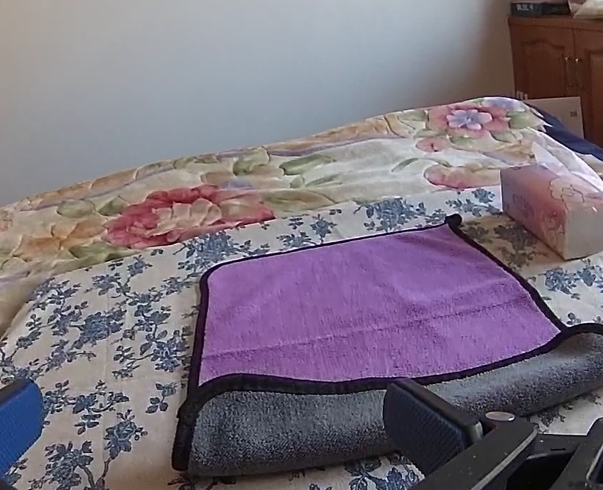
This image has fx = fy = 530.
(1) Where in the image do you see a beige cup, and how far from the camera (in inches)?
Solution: Not in frame.
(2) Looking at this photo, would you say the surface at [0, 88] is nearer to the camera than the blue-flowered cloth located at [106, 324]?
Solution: No.
